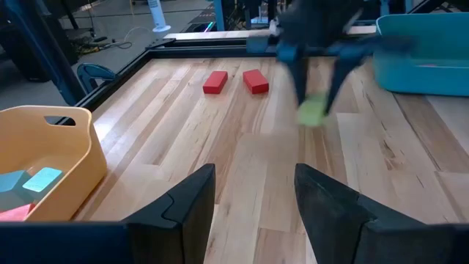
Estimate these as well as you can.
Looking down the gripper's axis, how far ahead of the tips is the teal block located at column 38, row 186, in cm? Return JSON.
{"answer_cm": 11.7}
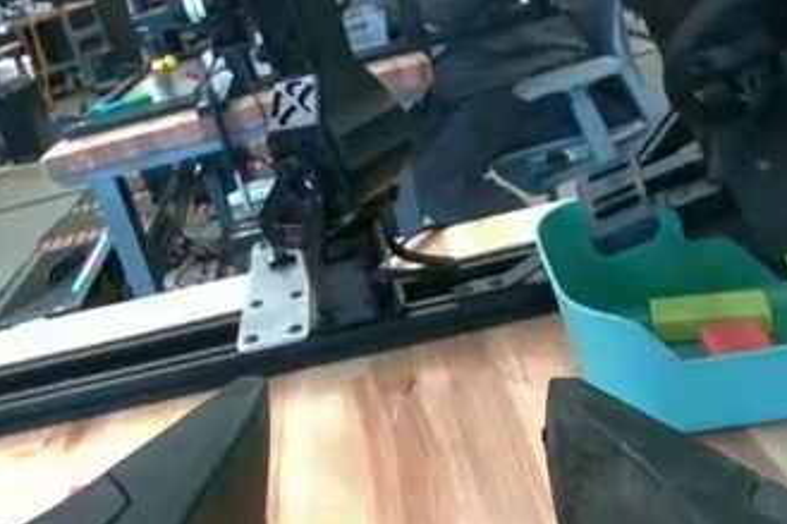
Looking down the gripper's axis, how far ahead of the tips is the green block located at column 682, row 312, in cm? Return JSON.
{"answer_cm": 31.1}
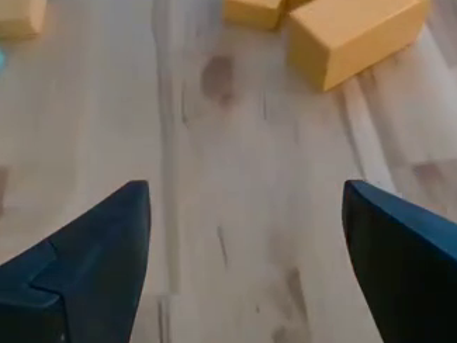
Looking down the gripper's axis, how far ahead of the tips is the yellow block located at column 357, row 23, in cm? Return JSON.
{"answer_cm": 10.6}
